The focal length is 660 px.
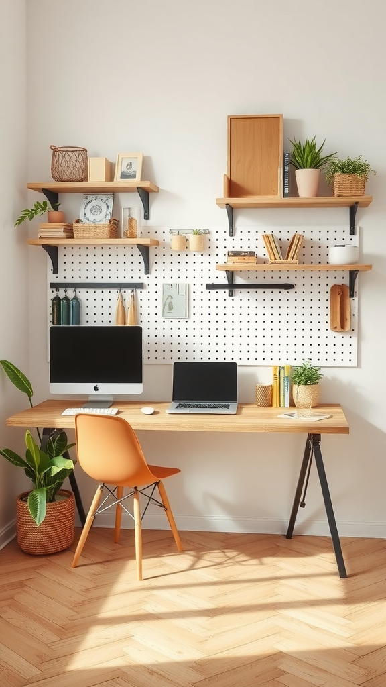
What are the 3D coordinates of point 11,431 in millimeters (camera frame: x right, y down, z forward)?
(-1004, 482, 3619)

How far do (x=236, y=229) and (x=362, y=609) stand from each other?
6.52 ft

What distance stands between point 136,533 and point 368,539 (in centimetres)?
134

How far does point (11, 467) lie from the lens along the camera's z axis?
364 cm

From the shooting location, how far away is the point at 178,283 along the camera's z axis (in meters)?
3.65

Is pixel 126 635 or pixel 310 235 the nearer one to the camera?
pixel 126 635

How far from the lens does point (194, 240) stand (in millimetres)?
3529

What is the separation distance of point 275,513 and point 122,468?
107 cm

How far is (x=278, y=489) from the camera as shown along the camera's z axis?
12.0ft

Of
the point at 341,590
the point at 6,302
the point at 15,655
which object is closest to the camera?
the point at 15,655

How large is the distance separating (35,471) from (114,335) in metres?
0.81

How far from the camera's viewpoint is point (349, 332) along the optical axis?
3.54 m

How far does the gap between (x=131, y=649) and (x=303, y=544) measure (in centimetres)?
133

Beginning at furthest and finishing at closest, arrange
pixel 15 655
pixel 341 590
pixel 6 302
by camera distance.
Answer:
pixel 6 302, pixel 341 590, pixel 15 655

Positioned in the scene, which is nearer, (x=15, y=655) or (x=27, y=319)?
(x=15, y=655)

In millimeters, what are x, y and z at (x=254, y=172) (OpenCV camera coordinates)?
(328, -904, 3477)

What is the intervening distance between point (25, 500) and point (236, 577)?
1.17 metres

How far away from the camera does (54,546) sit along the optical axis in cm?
334

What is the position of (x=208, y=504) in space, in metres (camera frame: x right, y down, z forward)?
(0.09, 0.91, 3.70)

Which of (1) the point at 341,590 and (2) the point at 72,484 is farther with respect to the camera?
(2) the point at 72,484

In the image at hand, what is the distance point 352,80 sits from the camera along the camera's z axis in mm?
3461

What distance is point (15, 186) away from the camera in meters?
3.58

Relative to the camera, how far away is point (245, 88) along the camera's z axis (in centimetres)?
353
